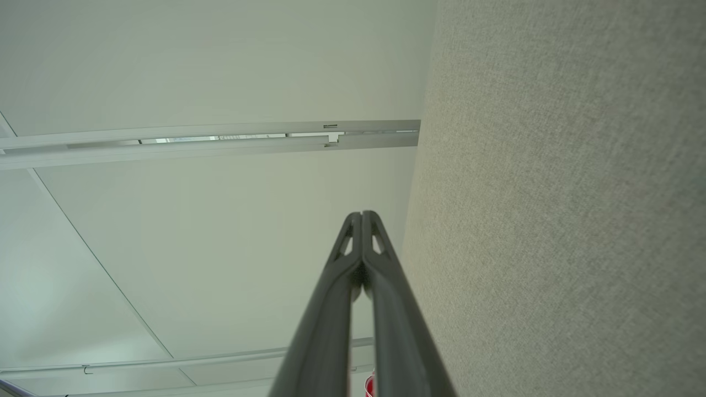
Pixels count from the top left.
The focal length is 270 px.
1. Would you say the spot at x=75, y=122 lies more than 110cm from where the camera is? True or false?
False
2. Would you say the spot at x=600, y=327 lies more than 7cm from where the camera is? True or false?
True
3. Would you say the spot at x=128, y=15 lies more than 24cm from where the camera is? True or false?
True
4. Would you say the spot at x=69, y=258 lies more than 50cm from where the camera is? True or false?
True
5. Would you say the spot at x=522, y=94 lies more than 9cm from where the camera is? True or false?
True
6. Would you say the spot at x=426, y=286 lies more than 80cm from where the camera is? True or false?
False
